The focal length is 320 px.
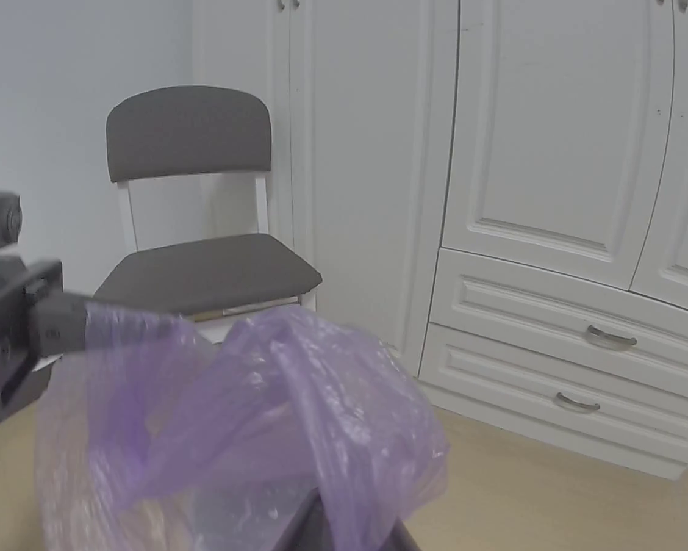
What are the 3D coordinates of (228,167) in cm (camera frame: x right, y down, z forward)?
(-27.4, -26.4, 72.8)

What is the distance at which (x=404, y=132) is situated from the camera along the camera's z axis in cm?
64.0

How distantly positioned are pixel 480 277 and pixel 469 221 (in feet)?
0.39

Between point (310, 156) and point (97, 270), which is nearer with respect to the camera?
point (310, 156)

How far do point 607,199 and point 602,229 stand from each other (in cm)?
5.5

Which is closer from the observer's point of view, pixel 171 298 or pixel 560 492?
pixel 171 298

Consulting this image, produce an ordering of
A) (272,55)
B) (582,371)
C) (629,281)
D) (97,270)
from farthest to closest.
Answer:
(97,270)
(272,55)
(582,371)
(629,281)

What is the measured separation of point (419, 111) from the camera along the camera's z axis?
61.0cm

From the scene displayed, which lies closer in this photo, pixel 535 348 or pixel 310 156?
pixel 535 348

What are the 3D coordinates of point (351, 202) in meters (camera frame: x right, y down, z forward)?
(0.019, -0.173, 0.755)

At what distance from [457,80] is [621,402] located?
30.20 inches

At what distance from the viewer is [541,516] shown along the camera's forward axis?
48.1 cm

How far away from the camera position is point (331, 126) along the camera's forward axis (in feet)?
2.35

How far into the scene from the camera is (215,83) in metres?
0.85

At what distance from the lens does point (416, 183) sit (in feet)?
2.17

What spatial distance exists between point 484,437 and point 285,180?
848mm

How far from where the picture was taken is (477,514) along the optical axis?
50.6 centimetres

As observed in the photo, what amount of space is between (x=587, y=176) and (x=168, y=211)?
1.30 metres

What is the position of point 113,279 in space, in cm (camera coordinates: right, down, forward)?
(-42.0, -0.5, 50.0)

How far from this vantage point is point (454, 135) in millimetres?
593

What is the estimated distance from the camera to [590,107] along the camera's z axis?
0.45 metres

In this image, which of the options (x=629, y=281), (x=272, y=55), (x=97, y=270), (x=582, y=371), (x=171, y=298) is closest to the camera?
(x=171, y=298)

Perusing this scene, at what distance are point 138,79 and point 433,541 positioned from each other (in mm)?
1488
